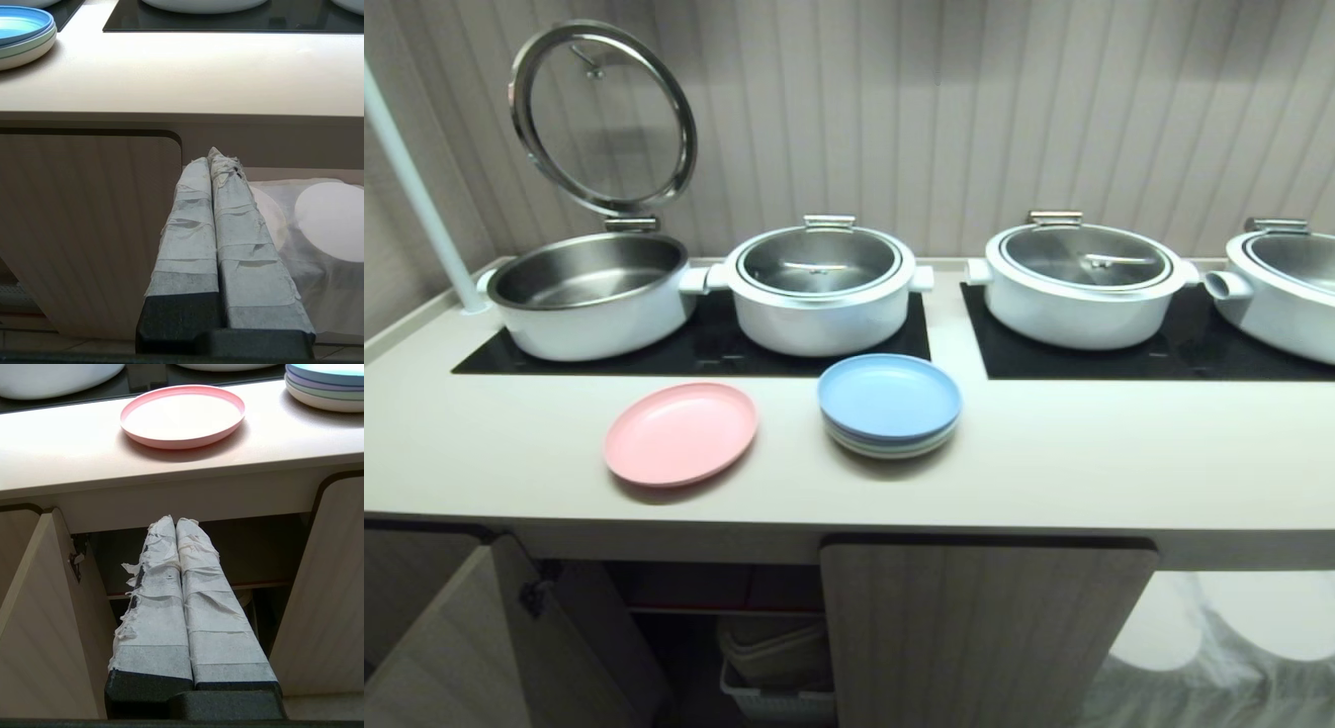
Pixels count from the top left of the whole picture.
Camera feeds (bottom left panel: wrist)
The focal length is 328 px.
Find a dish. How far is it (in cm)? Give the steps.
Position in the image: (182, 416)
Opposite edges: (120, 422), (245, 412)
Size in pixels = √((245 − 120)² + (422 − 412)²) = 125 px
Real size ≈ 19.9 cm
Depth = focal length × real size / size in pixels = 328 × 19.9 / 125 = 52.2 cm
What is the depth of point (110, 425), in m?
0.560
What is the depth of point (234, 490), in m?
0.464
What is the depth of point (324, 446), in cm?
44.2
